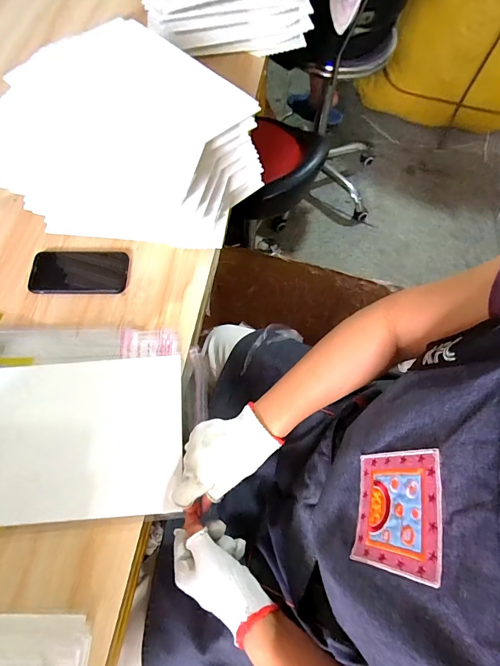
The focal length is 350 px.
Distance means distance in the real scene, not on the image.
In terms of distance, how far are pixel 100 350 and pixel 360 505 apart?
0.394 meters

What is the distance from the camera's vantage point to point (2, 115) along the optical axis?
488 mm

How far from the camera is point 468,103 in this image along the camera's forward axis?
1.756 m

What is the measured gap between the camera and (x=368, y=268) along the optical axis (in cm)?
166.9

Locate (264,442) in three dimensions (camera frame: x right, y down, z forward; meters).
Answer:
(0.017, 0.130, 0.404)

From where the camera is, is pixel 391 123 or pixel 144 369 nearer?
pixel 144 369

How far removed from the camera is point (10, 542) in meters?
0.395

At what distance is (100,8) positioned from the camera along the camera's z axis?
1.014m

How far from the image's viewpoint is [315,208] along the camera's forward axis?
1.722m

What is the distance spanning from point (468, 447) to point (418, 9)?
1755 mm

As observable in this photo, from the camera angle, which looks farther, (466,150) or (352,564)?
(466,150)

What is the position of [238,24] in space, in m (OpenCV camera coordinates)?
(-0.024, -0.582, 0.732)

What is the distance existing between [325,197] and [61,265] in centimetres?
137.7

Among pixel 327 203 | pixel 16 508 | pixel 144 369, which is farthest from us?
pixel 327 203

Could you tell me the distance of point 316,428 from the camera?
50.9 centimetres

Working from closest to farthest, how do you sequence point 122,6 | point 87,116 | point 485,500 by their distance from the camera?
point 485,500, point 87,116, point 122,6

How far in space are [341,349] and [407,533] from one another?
20.4cm

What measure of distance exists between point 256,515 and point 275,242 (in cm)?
131.6

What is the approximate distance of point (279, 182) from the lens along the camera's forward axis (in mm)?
941

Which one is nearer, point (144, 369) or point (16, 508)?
point (16, 508)

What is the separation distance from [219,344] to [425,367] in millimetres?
409

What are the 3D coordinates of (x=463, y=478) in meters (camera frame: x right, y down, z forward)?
(0.129, 0.089, 0.212)

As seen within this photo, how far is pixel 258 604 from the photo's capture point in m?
0.323
